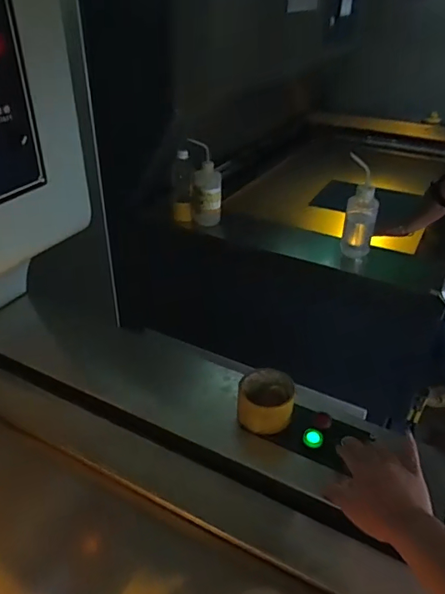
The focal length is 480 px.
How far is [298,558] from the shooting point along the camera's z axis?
58.7cm

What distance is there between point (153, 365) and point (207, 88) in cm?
115.7

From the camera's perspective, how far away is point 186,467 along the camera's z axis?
0.671m

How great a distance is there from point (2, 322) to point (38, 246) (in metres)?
0.298

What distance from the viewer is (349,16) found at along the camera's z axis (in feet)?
6.189

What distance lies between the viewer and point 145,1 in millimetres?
1064

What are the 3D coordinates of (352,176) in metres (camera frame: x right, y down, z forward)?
(0.495, -0.460, 1.819)

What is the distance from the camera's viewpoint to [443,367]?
1.750 metres

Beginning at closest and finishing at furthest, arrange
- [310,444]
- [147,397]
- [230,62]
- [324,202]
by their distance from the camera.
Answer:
[310,444], [147,397], [324,202], [230,62]

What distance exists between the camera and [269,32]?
1733 millimetres

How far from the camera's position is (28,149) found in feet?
2.085

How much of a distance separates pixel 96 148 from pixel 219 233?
0.389 meters

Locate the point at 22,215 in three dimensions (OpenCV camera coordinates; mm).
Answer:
(-303, -123, 719)

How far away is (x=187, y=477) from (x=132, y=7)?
1007mm

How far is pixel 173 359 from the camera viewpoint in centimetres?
137.7

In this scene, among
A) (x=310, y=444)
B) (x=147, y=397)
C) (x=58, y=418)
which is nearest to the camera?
(x=310, y=444)

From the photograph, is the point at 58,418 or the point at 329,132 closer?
the point at 58,418

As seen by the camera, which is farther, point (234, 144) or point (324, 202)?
point (234, 144)

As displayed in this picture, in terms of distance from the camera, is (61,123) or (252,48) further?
(252,48)

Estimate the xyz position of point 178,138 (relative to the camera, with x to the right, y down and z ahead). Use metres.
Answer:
(-0.109, -0.393, 1.185)

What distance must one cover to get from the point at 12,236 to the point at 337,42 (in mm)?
1913

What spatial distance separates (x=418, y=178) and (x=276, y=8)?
2.589ft

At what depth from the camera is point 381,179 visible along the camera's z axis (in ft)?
6.130
